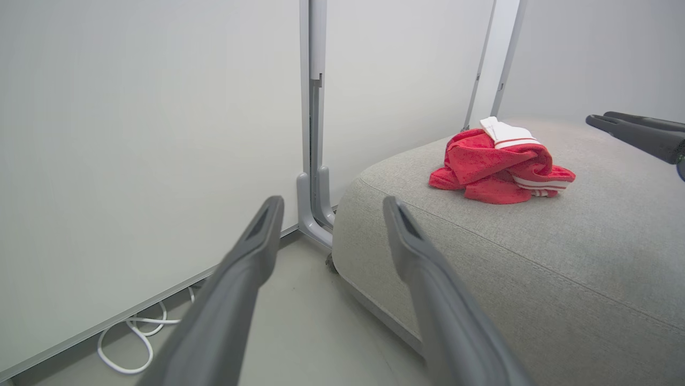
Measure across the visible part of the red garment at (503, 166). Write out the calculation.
Actual size ≈ 9.4 cm
Edge pixels: (498, 203), (508, 139)
Size in the image = √((508 − 498)² + (203 − 139)²) = 65 px
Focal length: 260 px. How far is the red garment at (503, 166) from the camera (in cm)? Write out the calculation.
Depth = focal length × actual size / size in the image = 260 × 9.4 / 65 = 37.6 cm
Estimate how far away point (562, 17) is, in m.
0.919
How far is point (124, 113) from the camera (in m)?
0.415
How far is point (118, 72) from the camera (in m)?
0.391
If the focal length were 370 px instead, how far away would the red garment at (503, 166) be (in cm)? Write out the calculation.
Depth = focal length × actual size / size in the image = 370 × 9.4 / 65 = 53.5 cm
